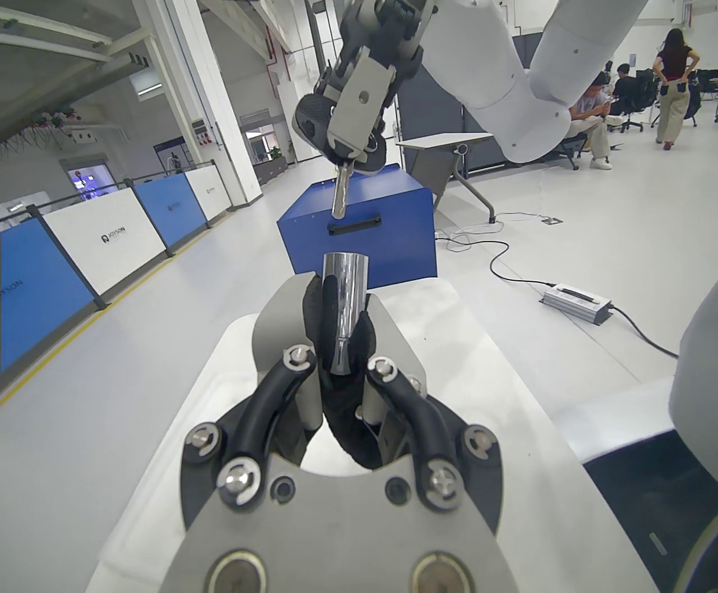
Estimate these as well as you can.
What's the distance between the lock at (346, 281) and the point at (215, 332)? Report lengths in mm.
About 2030 mm.
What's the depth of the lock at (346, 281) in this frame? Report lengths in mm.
That's 114 mm.
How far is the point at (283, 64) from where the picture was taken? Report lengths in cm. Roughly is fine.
That's 617 cm.
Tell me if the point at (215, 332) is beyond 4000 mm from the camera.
No.
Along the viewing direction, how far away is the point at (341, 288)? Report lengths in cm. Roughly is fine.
11 cm.
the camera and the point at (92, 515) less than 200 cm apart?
Yes.
